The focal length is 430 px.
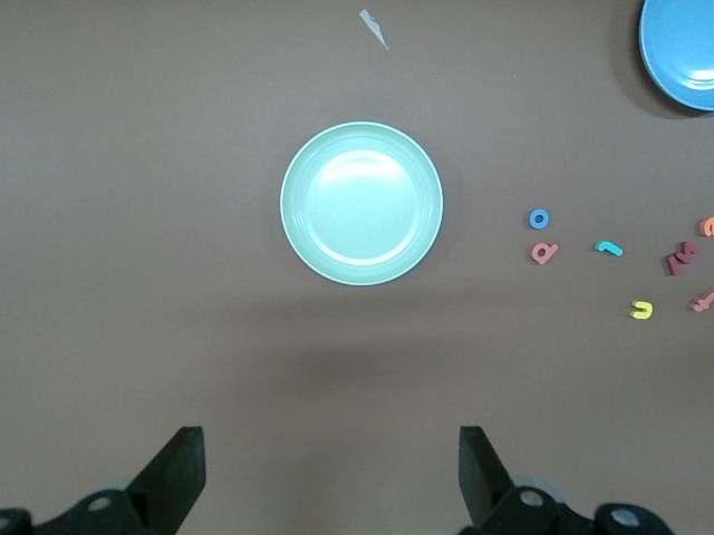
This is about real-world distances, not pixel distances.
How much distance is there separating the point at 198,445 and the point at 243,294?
43.5 centimetres

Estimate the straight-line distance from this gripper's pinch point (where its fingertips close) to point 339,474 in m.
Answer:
0.496

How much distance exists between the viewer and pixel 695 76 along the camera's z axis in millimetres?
529

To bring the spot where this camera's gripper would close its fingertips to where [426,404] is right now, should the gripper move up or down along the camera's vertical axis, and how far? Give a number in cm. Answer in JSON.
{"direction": "down", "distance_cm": 11.9}

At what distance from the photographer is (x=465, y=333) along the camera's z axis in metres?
0.580

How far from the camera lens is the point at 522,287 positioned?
1.874ft

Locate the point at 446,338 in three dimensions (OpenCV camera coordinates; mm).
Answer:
(116, 88, 580)

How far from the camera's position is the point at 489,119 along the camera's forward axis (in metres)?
0.539

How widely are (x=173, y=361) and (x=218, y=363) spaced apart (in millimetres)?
60

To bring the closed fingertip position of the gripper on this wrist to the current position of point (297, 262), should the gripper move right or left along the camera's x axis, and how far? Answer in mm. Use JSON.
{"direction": "left", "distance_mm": 72}

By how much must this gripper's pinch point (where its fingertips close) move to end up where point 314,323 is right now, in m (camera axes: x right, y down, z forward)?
(-0.051, 0.006, 0.410)

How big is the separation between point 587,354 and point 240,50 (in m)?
0.599

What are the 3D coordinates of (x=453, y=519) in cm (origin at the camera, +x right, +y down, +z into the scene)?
(13.5, 35.9, 62.1)

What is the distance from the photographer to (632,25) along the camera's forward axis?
0.525 m

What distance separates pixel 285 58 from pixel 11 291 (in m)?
0.466

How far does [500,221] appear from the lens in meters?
0.558

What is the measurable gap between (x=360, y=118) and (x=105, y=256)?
37.4 cm

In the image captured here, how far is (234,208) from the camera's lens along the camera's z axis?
1.806ft

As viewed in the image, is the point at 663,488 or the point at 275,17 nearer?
the point at 275,17

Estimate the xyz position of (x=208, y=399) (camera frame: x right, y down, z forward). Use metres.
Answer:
(-0.208, 0.174, 0.588)

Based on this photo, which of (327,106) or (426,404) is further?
(426,404)

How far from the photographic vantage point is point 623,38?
0.527 metres

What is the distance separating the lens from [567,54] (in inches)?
20.81

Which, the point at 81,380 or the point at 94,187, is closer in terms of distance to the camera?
the point at 94,187

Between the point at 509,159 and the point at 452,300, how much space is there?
0.194 meters
